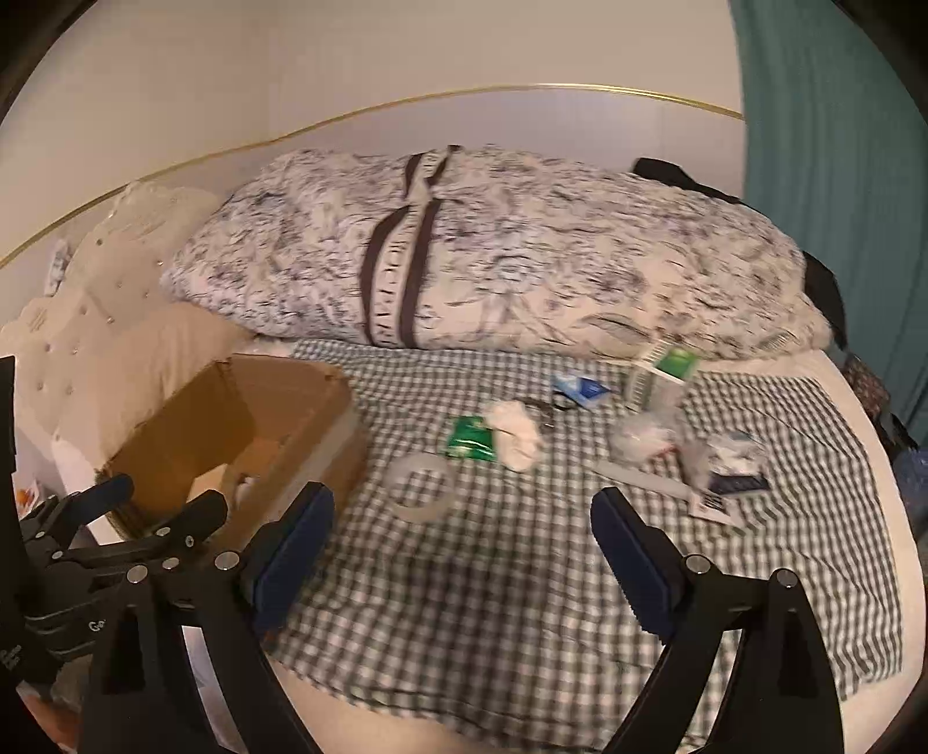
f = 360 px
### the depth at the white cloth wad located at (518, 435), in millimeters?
Approximately 419 mm.

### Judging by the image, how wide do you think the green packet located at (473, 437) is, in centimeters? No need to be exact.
Approximately 5 cm.

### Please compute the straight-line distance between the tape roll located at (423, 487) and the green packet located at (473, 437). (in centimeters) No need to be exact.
Approximately 9 cm.

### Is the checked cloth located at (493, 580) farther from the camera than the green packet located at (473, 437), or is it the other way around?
The green packet.

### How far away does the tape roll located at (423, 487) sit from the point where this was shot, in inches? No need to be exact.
Approximately 16 in.

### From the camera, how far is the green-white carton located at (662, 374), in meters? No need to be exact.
Approximately 0.41 m.

